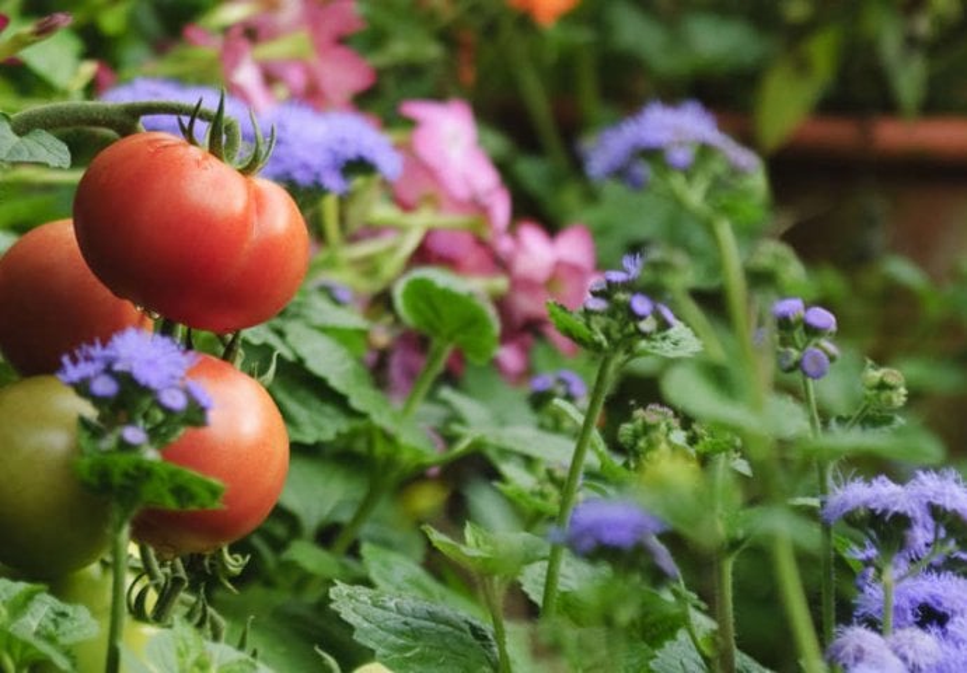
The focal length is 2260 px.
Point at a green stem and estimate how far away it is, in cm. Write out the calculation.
Location: (824, 525)
Opposite edges: (810, 379), (830, 642)
Span in the image = √((830 - 810)² + (642 - 379)²) = 264 px
Physical span ≈ 7.8 cm
Distance = focal length × physical span / span in the image = 2260 × 7.8 / 264 = 66.8 cm
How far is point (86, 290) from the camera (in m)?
0.670
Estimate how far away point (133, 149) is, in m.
0.643
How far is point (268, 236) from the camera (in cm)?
65.1
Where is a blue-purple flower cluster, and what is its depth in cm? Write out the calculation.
Location: (296, 136)
Opposite edges: (108, 91), (400, 167)
Span in the image = √((400 - 108)² + (167 - 91)²) = 302 px
Physical span ≈ 10.9 cm
Distance = focal length × physical span / span in the image = 2260 × 10.9 / 302 = 81.6 cm
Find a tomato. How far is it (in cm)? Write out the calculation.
Location: (189, 233)
Opposite edges: (80, 182), (299, 283)
Span in the image = √((299 - 80)² + (283 - 182)²) = 241 px
Physical span ≈ 6.8 cm
Distance = focal length × physical span / span in the image = 2260 × 6.8 / 241 = 63.8 cm
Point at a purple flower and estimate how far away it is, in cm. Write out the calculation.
Location: (662, 139)
Opposite edges: (585, 152), (750, 150)
Span in the image = √((750 - 585)² + (152 - 150)²) = 165 px
Physical span ≈ 5.5 cm
Distance = focal length × physical span / span in the image = 2260 × 5.5 / 165 = 75.3 cm
